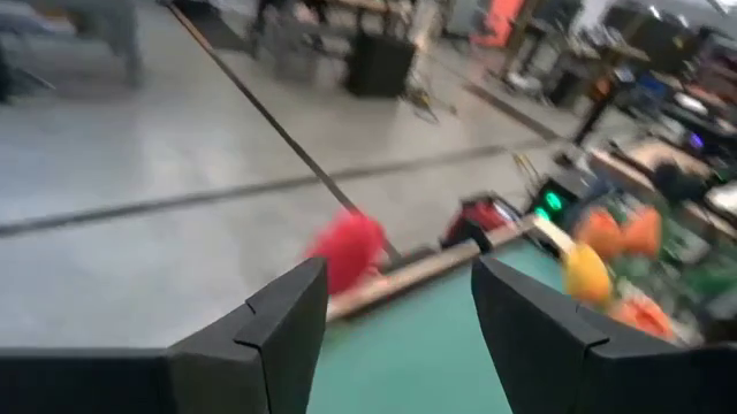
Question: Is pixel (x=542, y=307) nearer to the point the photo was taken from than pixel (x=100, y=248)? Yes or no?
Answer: yes

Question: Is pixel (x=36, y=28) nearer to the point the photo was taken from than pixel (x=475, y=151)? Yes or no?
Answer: yes

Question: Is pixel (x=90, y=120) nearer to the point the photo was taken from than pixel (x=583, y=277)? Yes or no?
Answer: no

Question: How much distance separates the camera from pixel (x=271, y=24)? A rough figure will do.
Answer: About 358 cm.

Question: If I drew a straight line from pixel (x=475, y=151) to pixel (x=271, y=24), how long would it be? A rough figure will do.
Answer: The distance is about 231 cm.

